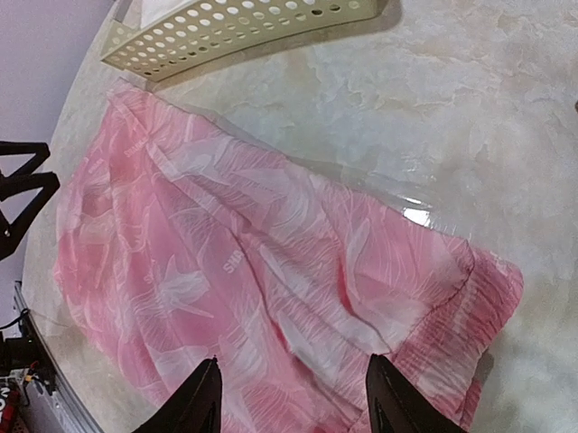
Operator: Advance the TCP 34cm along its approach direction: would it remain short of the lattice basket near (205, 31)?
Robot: No.
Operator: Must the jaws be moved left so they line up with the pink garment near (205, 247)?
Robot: Yes.
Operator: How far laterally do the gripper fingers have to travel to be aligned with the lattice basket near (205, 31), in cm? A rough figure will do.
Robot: 8cm left.
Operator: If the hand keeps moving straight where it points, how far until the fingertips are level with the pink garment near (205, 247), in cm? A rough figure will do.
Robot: 11cm.
